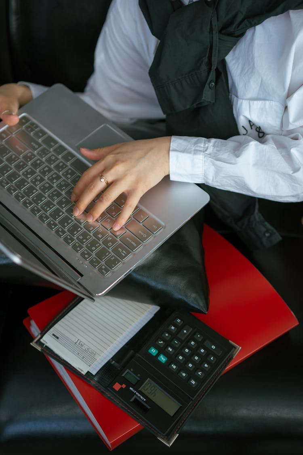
The estimated width of the calculator keypad is 7.8 centimetres.
The physical length of the notepad comes to roughly 14.0 centimetres.
The width across the notepad works out to 7.8 centimetres.
The red notebook has a depth from the camera of 86.5 centimetres.
The calculator at (161, 370) appears at a camera distance of 80.6 centimetres.
